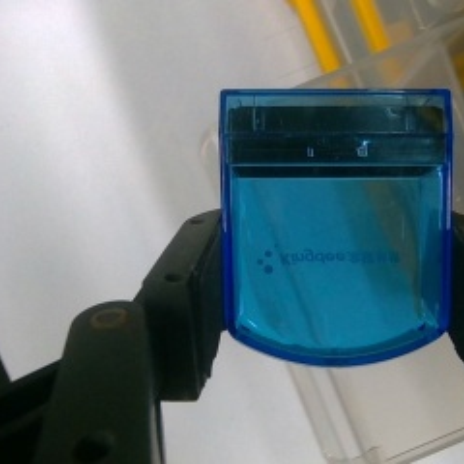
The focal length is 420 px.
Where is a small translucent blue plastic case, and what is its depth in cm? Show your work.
Pixel: (335, 155)
Edges: (336, 91), (336, 364)
Apparent size = 364 - 91 = 273 px
True size ~ 5.7 cm
Depth = focal length * true size / apparent size = 420 * 5.7 / 273 = 8.8 cm
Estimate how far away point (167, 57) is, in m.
0.312
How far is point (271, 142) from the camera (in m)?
0.087
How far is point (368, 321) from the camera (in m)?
0.090
